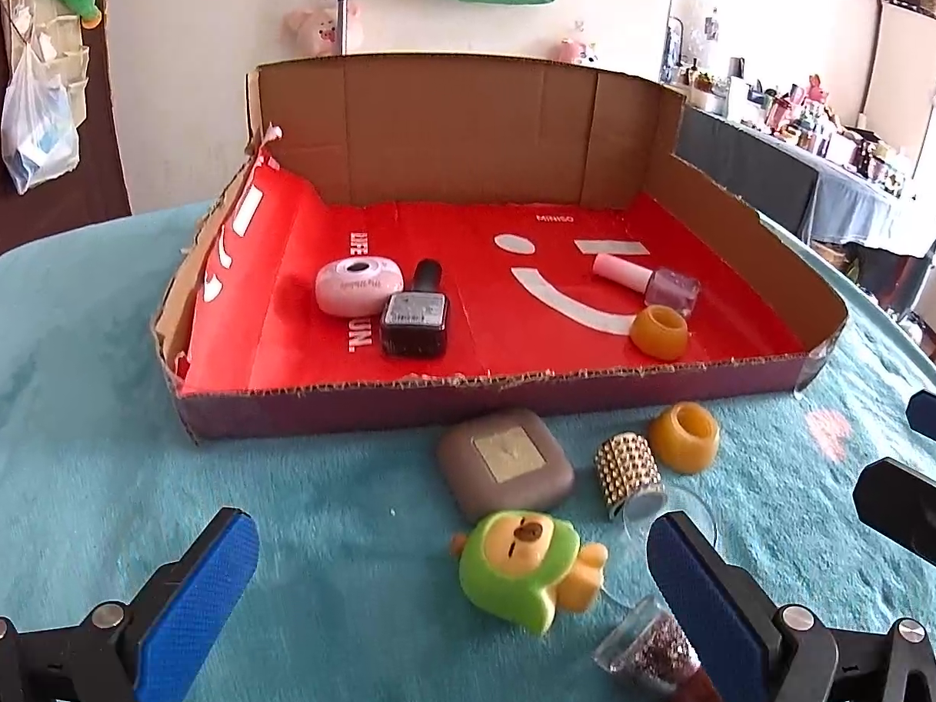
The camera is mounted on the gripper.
How wide must the gripper open to fit around the dark square nail-polish bottle @ x=413, y=320 in centimetres? Just the number.
Answer:
3.3
